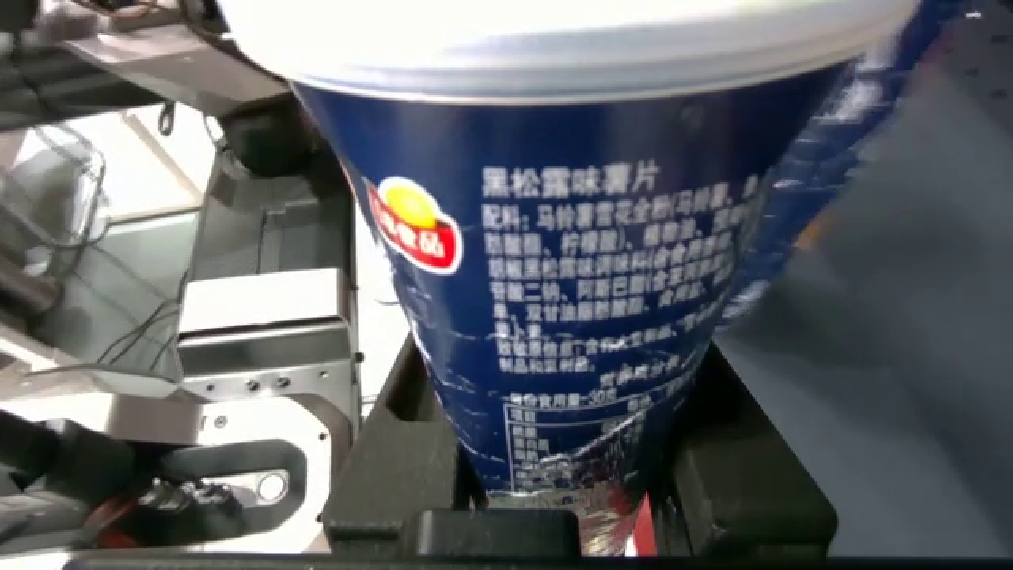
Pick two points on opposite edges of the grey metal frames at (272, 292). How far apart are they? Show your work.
Physical size ≈ 14.5 cm
Endpoints: (182, 292), (355, 292)
Size in the image = 355 − 182 = 173 px
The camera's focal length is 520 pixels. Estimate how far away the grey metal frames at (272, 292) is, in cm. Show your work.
Depth = focal length × physical size / size in the image = 520 × 14.5 / 173 = 43.6 cm
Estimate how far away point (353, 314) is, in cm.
47.2
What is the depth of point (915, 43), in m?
0.130
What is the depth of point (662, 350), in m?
0.061
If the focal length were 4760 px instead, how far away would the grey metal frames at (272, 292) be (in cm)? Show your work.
Depth = focal length × physical size / size in the image = 4760 × 14.5 / 173 = 399.0 cm
